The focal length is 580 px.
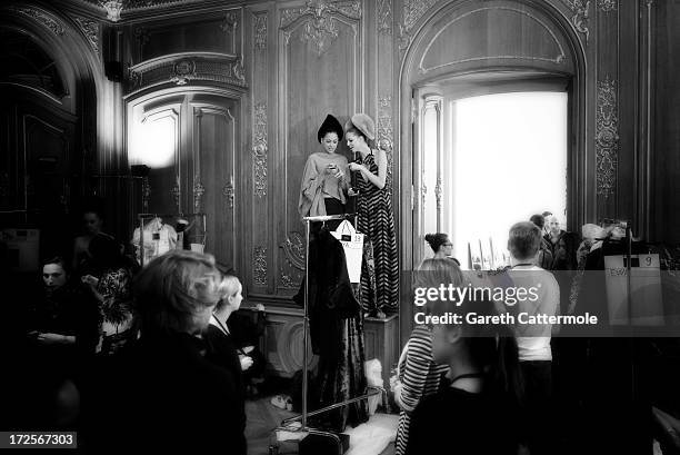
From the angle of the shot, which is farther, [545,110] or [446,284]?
[545,110]

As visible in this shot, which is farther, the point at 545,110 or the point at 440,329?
the point at 545,110

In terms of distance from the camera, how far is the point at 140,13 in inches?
207

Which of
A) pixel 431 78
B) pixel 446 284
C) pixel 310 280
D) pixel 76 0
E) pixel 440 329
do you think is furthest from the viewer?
pixel 76 0

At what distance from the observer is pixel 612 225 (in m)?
3.54

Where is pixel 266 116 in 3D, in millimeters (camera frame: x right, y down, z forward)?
(-606, -911, 4770)

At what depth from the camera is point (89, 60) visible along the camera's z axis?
518cm

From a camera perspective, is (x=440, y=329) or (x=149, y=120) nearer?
(x=440, y=329)

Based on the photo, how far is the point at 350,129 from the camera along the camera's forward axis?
412 cm

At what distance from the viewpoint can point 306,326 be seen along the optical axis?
3363 mm

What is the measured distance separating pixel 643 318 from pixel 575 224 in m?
0.84

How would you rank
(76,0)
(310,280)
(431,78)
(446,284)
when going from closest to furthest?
(446,284)
(310,280)
(431,78)
(76,0)

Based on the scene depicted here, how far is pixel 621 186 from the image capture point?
370 centimetres

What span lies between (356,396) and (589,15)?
2.88 m

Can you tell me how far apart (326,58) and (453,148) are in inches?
48.3

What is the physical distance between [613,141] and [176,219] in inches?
139

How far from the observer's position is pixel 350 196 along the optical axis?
4242mm

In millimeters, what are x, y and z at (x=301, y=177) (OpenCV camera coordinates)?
(-305, -398, 4629)

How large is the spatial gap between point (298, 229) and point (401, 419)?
104 inches

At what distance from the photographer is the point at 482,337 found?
4.64ft

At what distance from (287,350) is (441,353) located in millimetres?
3245

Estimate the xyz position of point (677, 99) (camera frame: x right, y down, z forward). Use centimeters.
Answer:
(207, -78, 357)

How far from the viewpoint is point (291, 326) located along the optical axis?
4.55 metres
